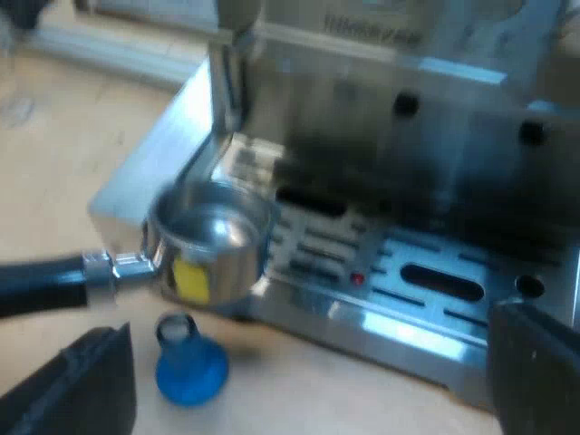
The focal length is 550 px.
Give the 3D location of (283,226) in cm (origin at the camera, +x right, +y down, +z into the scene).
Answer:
(-1.1, -0.1, 41.4)

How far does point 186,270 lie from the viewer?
24.8 centimetres

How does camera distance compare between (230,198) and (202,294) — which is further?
(230,198)

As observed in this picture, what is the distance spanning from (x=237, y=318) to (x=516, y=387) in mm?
351

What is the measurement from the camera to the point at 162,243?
9.77 inches

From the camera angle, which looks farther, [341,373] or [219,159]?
[219,159]

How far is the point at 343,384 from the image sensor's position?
0.40 m

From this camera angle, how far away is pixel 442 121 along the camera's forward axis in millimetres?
382

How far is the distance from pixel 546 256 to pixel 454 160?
92mm

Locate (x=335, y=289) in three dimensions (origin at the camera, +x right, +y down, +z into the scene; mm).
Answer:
(26, 43, 379)

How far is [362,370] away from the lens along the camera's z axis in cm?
40.3

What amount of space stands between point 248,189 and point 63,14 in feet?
1.76

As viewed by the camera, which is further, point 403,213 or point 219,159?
point 219,159

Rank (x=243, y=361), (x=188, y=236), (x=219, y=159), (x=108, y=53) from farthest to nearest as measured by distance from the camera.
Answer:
(x=108, y=53) → (x=219, y=159) → (x=243, y=361) → (x=188, y=236)

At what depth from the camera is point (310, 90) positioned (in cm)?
40.4

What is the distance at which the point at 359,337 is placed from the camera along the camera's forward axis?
0.37 m

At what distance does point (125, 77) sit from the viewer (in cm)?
59.9

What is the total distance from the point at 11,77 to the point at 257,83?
0.35 m

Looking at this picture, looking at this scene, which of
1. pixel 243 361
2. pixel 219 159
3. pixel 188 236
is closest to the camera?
pixel 188 236

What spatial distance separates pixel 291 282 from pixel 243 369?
0.255ft

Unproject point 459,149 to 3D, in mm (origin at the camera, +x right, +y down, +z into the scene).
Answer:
(114, -55, 392)

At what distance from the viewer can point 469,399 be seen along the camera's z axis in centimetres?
37.5

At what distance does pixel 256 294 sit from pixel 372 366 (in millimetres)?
101
